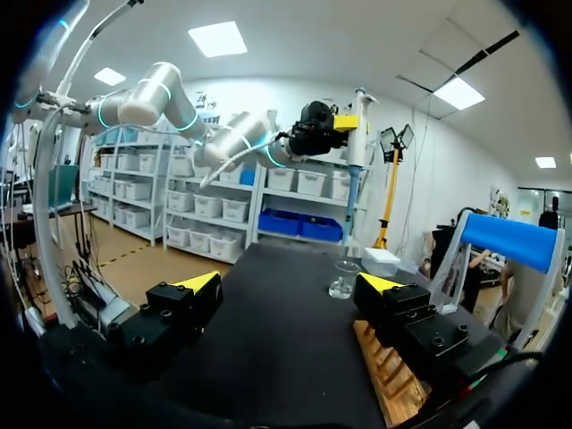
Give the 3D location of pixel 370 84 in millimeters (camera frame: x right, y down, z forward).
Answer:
(1102, -1705, 1996)

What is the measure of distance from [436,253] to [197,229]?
8.573ft

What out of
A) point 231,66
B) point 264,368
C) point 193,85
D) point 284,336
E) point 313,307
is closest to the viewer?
point 264,368

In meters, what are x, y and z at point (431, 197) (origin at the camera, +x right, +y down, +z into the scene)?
(2.174, -0.186, 2.306)

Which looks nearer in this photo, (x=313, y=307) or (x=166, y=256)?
(x=313, y=307)

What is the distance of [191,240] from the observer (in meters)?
1.984

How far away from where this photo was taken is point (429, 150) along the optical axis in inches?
87.88

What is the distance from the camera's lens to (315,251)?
218.3cm

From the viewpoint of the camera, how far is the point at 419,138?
7.283 feet

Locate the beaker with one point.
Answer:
[344,279]

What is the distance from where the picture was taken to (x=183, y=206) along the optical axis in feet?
6.438

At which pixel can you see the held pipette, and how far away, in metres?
(358, 134), 0.266 metres

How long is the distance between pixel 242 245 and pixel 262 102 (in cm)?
192.3

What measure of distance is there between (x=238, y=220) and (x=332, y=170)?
49.35 inches

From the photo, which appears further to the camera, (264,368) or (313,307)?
(313,307)

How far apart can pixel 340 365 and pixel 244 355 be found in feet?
0.478

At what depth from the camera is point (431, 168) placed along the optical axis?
2.260m

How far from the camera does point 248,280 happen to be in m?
0.453

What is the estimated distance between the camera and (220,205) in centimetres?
207.2
